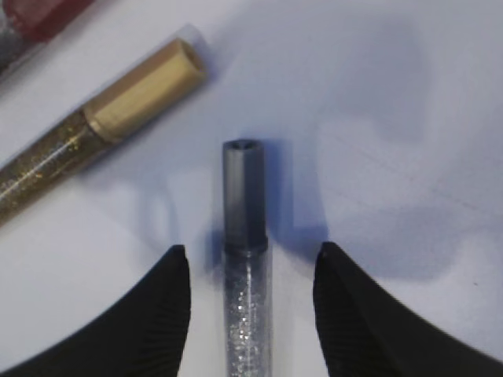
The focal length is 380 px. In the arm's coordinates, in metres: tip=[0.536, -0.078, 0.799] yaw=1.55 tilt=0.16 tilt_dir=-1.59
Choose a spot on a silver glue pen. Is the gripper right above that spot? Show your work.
Silver glue pen: pixel (244, 236)
Spot straight below the gripper: (249, 254)
Error right in the picture ≈ 0.000 m
Error up in the picture ≈ 0.011 m
Picture right, in the arm's axes = (cos(yaw), sin(yaw)) = (cos(1.55), sin(1.55)) = (0.021, 1.000)
Picture up, in the arm's axes = (-sin(yaw), cos(yaw)) = (-1.000, 0.021)
Move = error right × picture right + error up × picture up = 0.000 × (0.021, 1.000) + 0.011 × (-1.000, 0.021) = (-0.011, 0.000) m
New position = tip + move = (0.536, -0.078) + (-0.011, 0.000) = (0.525, -0.078) m
Length of the move = √((-0.011)² + 0.000²) = 0.011 m
Lined up (within 0.02 m)? 0.011 < 0.02, so yes
